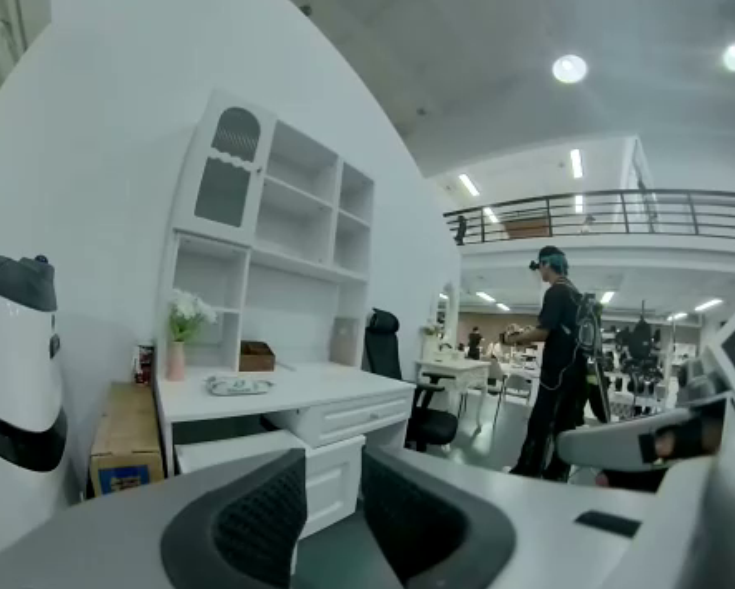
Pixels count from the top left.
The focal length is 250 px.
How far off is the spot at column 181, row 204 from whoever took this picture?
Roughly 2.3 ft

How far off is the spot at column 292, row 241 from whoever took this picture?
Roughly 4.3 ft

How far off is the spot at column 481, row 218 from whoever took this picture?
Roughly 16.1 ft

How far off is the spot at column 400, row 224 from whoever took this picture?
Roughly 6.9 ft

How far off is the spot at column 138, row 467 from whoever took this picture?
Roughly 1.0 ft

